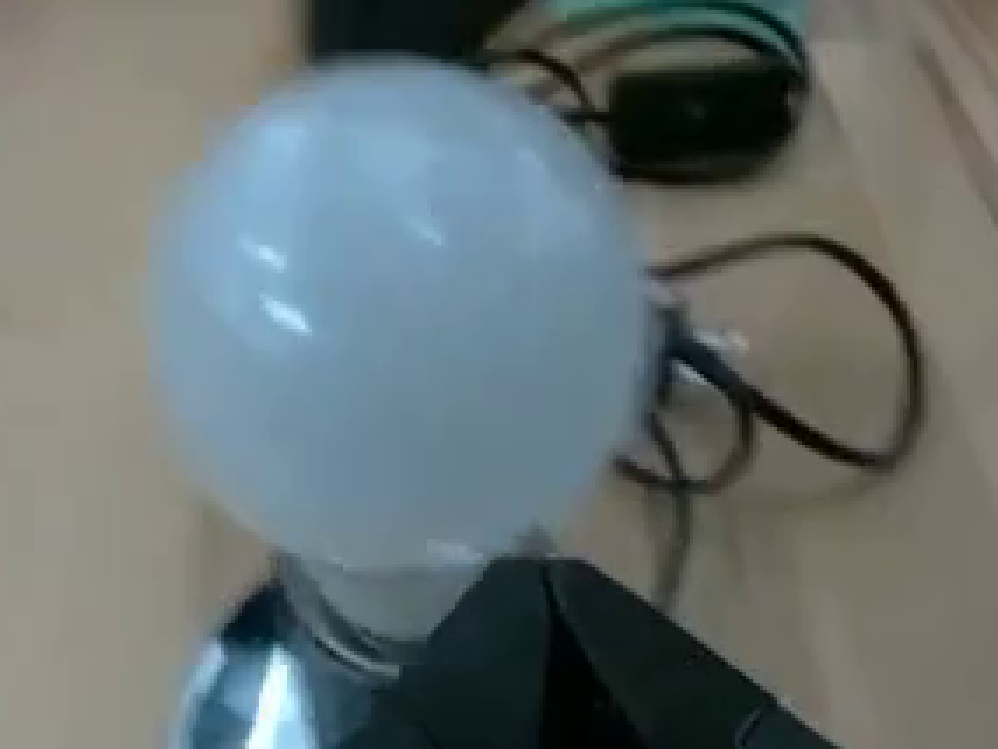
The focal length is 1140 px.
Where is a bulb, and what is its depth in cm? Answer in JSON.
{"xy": [400, 274], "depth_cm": 11.9}
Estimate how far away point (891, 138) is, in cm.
37.0
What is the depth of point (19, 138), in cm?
35.8
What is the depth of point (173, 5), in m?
0.412
